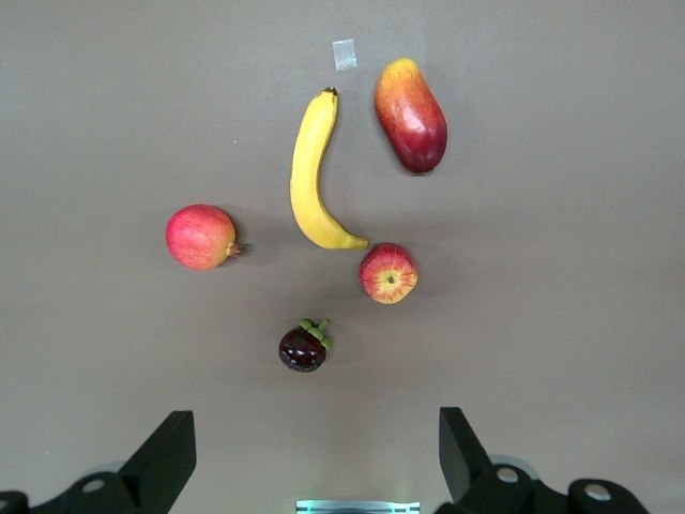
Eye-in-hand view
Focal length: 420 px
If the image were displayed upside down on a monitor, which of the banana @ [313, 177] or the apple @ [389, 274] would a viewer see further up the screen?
the apple

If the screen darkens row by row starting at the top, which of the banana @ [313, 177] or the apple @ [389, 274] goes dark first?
the banana

